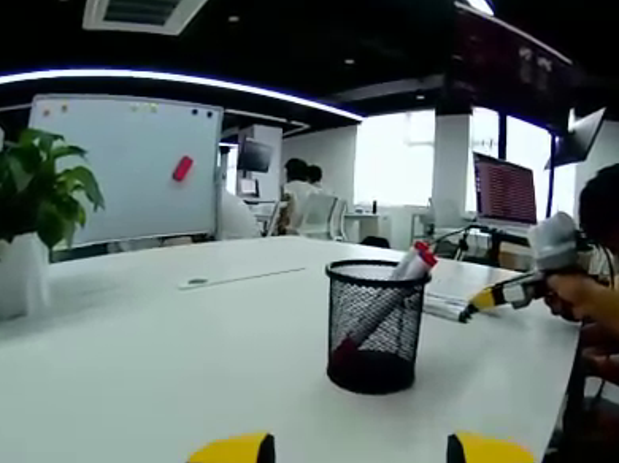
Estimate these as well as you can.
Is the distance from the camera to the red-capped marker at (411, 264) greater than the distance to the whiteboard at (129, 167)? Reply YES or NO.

NO

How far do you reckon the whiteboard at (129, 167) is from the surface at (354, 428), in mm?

Approximately 1362 mm

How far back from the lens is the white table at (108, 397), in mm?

Approximately 226 mm

